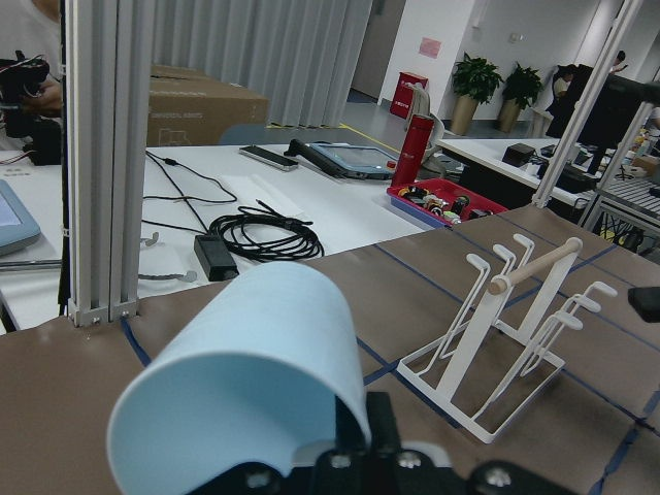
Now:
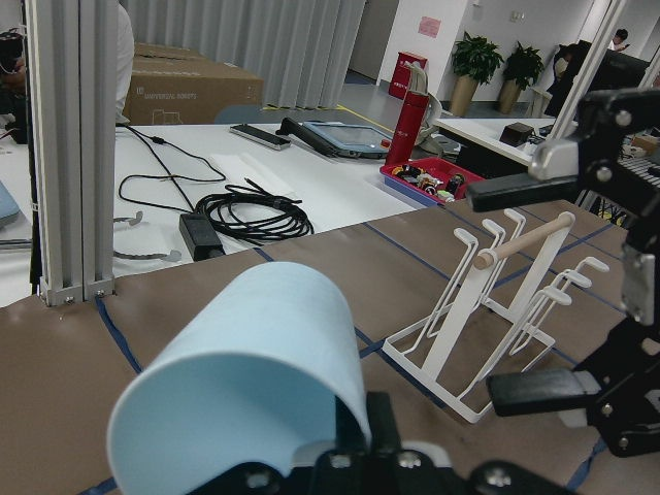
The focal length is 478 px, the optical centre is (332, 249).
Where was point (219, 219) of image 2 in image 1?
[232, 239]
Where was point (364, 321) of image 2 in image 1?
[379, 342]
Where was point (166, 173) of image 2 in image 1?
[179, 194]
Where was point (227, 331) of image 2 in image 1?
moved
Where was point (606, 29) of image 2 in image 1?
[608, 54]
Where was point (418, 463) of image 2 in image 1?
on the gripper
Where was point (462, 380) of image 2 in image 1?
[476, 400]
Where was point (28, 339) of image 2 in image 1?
[57, 360]
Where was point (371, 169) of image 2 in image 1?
[378, 190]
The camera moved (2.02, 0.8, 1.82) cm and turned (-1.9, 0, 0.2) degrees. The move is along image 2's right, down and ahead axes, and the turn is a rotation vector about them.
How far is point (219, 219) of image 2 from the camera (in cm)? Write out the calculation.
Match in image 1: (232, 239)
Lens distortion: small
Without the rotation = (232, 239) rotated by (1.9, 0, -0.2) degrees = (232, 223)
Disparity in x = 232 - 219 = 13 px
Pixels from centre = 232 - 332 = -100 px
Depth = (focal length · move right - pixels from centre · move ahead) / disparity = (478 · 2.02 - (-100) · 1.82) / 13 = (965.56 - (-182)) / 13 = 1147.56 / 13 = 88.3 cm
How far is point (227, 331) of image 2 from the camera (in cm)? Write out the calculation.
Match in image 1: it moved, so can't triangulate
Estimated depth ≈ 14.4 cm
